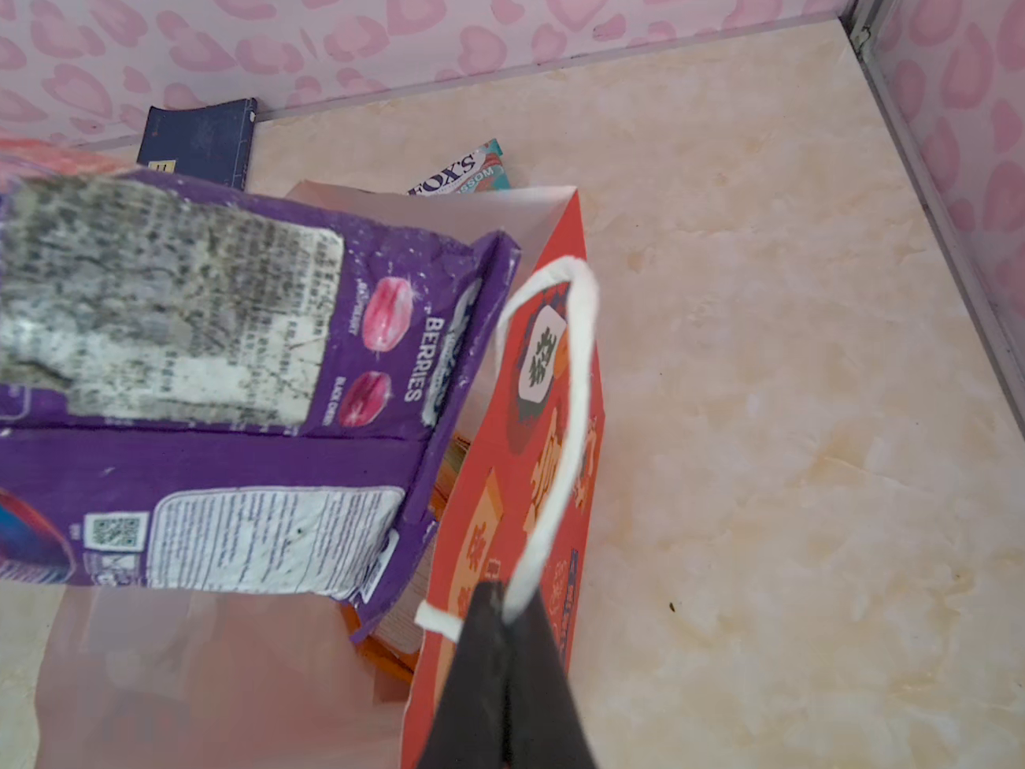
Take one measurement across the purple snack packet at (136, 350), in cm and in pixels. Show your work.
Real size ≈ 9.3 cm
Edges: (80, 584), (179, 177)
Size in pixels = √((179 - 80)² + (584 - 177)²) = 419 px
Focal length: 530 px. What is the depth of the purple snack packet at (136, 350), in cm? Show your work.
Distance = focal length · real size / size in pixels = 530 · 9.3 / 419 = 11.8 cm
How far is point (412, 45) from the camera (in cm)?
60.5
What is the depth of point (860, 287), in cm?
42.8
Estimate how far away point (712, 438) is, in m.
0.400
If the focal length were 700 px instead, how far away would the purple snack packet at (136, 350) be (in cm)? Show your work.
Distance = focal length · real size / size in pixels = 700 · 9.3 / 419 = 15.5 cm
